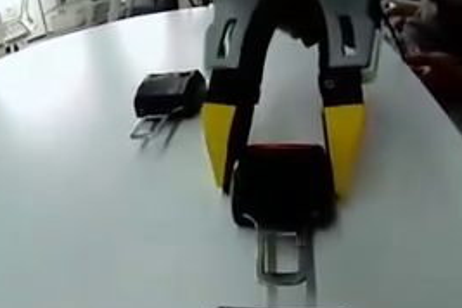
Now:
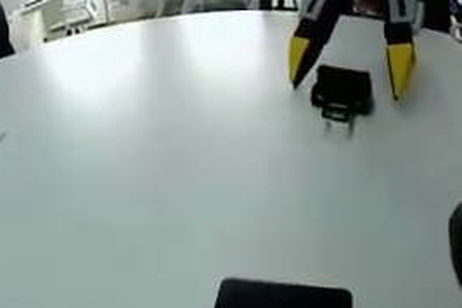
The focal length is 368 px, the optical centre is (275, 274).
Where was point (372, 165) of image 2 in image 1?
[176, 174]
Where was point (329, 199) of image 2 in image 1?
[115, 224]
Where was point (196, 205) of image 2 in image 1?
[6, 248]
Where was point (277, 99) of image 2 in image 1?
[112, 115]
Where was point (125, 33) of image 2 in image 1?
[20, 59]
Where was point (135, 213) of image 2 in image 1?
out of view
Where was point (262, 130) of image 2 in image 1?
[83, 155]
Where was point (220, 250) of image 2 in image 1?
[12, 293]
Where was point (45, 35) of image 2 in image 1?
out of view
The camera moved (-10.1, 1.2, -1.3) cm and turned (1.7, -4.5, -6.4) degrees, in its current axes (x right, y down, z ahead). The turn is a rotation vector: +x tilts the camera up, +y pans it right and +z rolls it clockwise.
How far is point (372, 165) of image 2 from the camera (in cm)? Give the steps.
Match in image 1: (176, 174)
Lens distortion: too large to triangulate
Estimated depth ≈ 23.1 cm
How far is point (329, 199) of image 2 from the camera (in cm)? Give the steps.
Match in image 1: (115, 224)
Lens distortion: too large to triangulate
Estimated depth ≈ 20.8 cm
